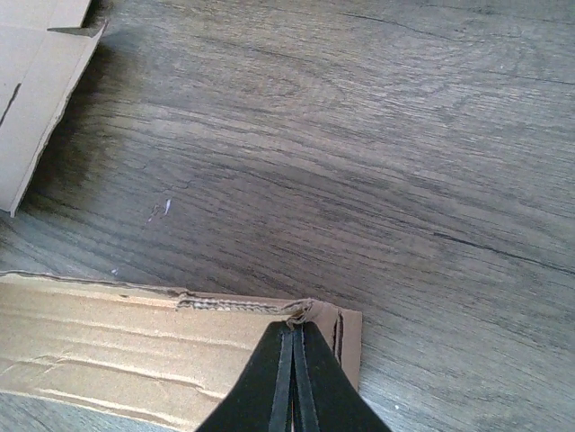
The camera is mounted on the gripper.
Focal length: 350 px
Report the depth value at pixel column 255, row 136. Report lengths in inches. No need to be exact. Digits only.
10
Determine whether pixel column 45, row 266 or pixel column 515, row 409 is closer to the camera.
pixel column 515, row 409
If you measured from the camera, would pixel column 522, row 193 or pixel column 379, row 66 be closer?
pixel column 522, row 193
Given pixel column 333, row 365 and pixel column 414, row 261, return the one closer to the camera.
pixel column 333, row 365
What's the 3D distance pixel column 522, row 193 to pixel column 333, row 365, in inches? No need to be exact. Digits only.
8
